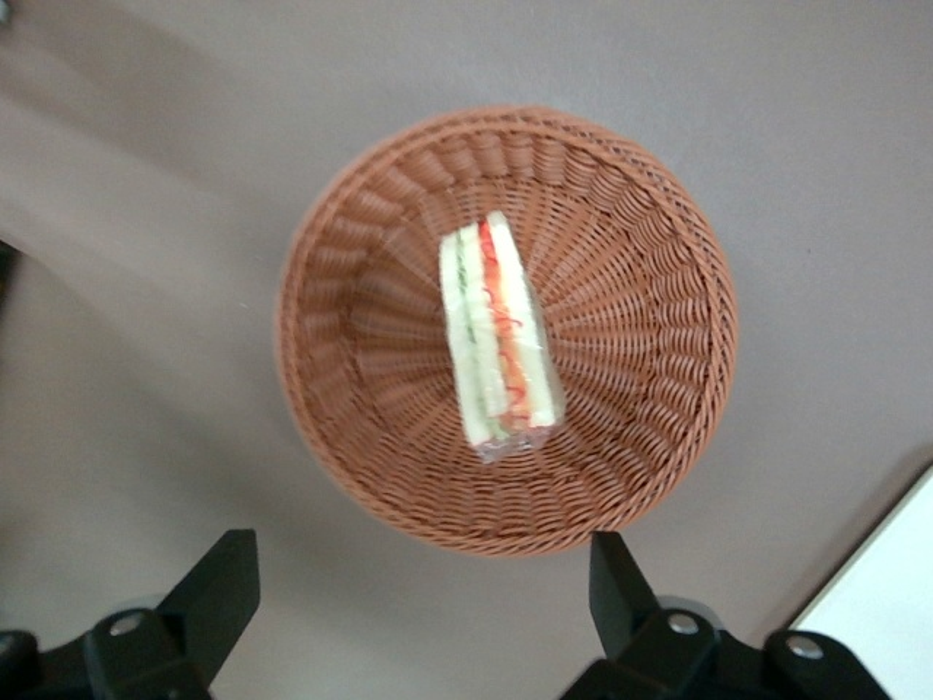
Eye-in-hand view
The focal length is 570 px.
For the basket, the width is 288 mm.
